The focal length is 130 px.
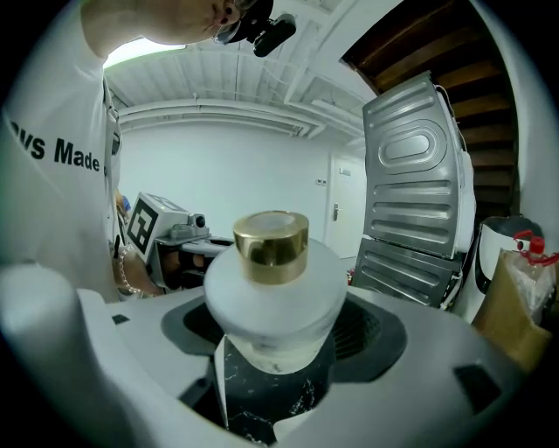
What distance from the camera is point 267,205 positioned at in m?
2.03

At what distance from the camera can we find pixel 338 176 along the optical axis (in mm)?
2324

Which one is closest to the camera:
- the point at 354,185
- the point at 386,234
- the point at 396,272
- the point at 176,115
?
the point at 396,272

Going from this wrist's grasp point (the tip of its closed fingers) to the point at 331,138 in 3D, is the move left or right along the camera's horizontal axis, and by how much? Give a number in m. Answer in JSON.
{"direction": "right", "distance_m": 0.974}

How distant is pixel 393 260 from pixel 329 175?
2080mm

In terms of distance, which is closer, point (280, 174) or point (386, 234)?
point (386, 234)

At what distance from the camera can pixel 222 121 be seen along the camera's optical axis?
1.53m

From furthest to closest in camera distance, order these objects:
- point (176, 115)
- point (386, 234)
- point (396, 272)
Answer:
point (176, 115) → point (386, 234) → point (396, 272)

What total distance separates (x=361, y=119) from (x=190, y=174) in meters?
2.58

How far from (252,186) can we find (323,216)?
4.421 feet

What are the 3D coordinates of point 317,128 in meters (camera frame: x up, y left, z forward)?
(1.422, -0.561, 1.726)

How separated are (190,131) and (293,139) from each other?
1605 mm

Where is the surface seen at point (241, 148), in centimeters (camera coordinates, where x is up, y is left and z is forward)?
(109.7, 58.1, 178.2)

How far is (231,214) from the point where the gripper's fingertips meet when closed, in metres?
1.93

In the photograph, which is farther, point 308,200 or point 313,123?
point 308,200

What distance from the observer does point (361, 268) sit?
69.1 centimetres

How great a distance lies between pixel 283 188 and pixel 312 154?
0.82 metres

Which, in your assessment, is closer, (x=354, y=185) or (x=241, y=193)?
(x=241, y=193)

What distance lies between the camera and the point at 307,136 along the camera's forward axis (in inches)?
79.41

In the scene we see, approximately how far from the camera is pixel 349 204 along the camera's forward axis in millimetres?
2478

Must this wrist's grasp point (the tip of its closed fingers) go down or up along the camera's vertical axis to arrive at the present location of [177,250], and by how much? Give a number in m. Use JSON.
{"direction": "up", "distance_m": 0.020}

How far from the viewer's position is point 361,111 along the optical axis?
1.43 m

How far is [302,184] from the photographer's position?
214.9cm

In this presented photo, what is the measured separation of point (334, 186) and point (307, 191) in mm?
561

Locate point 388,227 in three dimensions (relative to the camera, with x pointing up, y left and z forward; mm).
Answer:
(-25, -530, 546)

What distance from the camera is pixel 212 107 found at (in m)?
1.28

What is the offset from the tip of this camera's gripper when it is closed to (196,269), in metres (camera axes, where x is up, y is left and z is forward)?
(-0.001, 0.088, 0.025)
